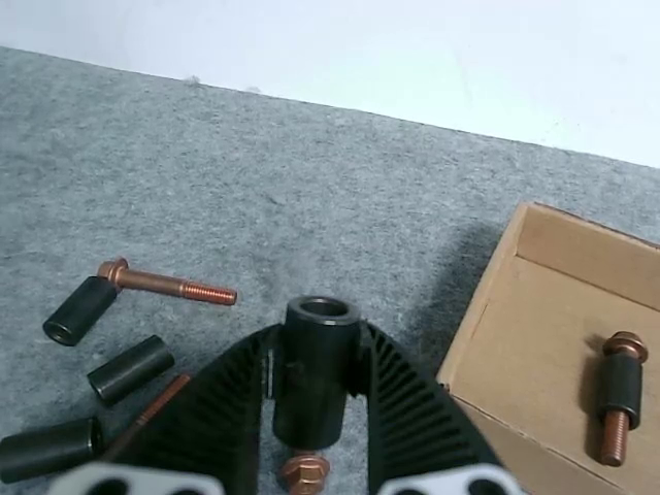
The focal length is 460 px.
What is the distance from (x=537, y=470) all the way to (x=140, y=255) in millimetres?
237

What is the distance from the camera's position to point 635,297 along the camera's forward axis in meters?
0.29

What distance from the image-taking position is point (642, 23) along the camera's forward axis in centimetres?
36.7

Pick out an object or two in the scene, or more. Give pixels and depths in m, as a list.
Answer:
- upright black sleeve [314,398]: 0.121 m

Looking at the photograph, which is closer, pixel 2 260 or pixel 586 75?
pixel 2 260

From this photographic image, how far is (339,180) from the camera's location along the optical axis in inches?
14.30

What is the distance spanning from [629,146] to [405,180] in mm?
223

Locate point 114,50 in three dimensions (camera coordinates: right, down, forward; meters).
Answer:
(-0.230, -0.200, 0.471)

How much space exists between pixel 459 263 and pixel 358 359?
19.6 cm

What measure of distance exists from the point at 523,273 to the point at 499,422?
142 mm

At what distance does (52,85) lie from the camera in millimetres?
439

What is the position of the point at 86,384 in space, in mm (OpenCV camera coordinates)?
(-118, 63, 215)

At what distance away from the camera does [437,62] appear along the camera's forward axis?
41.6 centimetres

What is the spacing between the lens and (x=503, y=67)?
40.8 centimetres

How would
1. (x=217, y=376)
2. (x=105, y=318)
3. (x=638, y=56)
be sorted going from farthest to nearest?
(x=638, y=56), (x=105, y=318), (x=217, y=376)

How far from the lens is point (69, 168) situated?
1.123 feet

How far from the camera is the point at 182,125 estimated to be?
1.327 feet

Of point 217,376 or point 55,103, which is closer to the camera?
point 217,376
